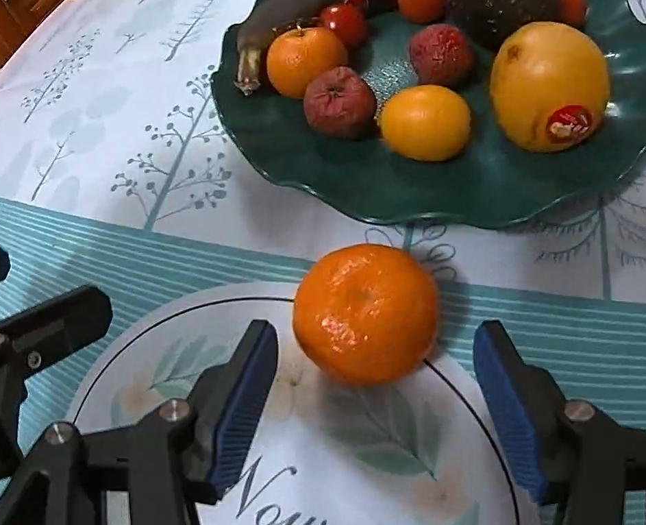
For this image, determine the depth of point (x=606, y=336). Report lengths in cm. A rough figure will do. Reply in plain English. In this image, the depth of point (x=606, y=336) is roughly 12 centimetres.
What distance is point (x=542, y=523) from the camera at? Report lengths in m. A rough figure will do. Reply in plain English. Looking through the camera, point (x=542, y=523) is about 0.10 metres away.
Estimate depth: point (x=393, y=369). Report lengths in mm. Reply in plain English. Point (x=393, y=369) has a depth from the camera of 119 millimetres.
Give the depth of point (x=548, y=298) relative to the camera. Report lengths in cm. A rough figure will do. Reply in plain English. Seen from the camera, point (x=548, y=298) lies at a depth of 14 centimetres.
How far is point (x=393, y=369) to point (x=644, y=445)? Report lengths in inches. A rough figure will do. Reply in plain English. Point (x=644, y=445) lies at a distance from point (x=393, y=369) of about 3 inches.
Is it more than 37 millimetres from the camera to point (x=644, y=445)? Yes.
